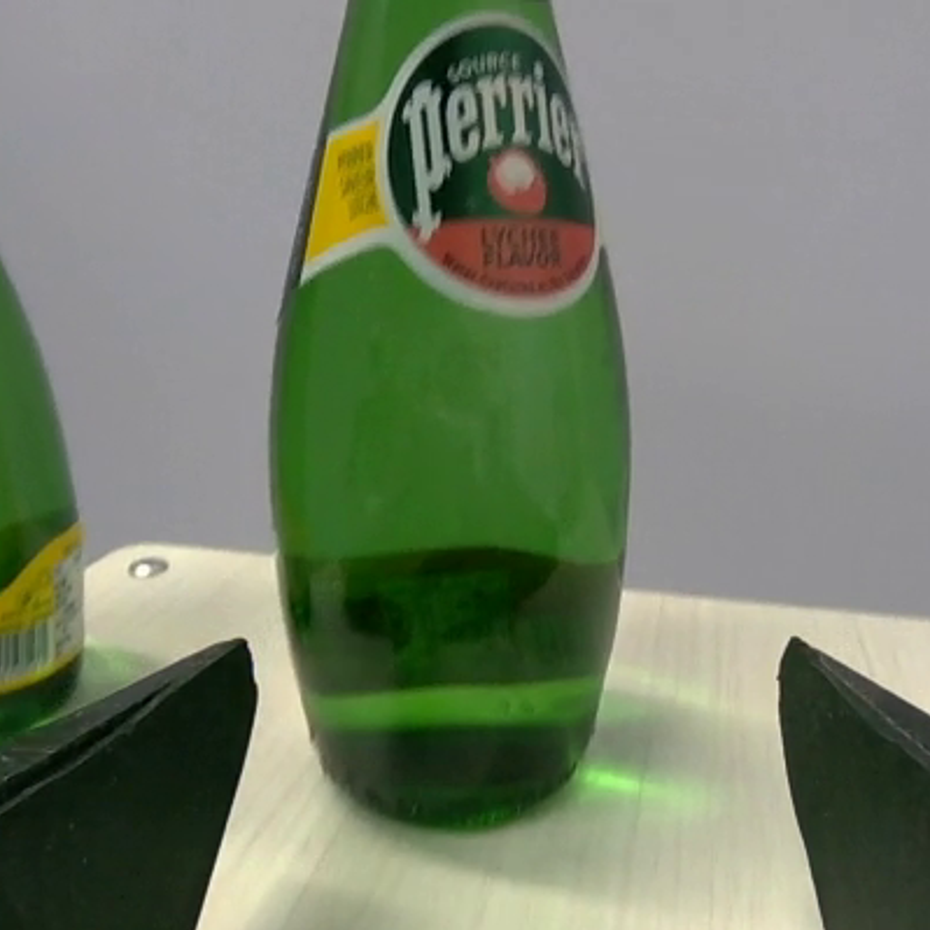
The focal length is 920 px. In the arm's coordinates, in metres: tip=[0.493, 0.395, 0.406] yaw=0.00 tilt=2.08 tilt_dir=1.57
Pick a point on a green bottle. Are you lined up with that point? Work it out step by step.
Green bottle: at (448, 402)
Where the gripper would land if lowered straight down: (513, 878)
Gap right in the picture ≈ -0.010 m
Gap up in the picture ≈ 0.012 m
Picture right, in the arm's axes = (cos(yaw), sin(yaw)) = (cos(0.00), sin(0.00)) = (1.000, 0.000)
Picture up, in the arm's axes = (-sin(yaw), cos(yaw)) = (0.000, 1.000)
Move = gap right × picture right + gap up × picture up = -0.010 × (1.000, 0.000) + 0.012 × (0.000, 1.000) = (-0.010, 0.012) m
Goal = tip + move = (0.493, 0.395) + (-0.010, 0.012) = (0.483, 0.407) m
Length of the move = √((-0.010)² + 0.012²) = 0.016 m
Lined up (within 0.02 m)? 0.016 < 0.02, so yes
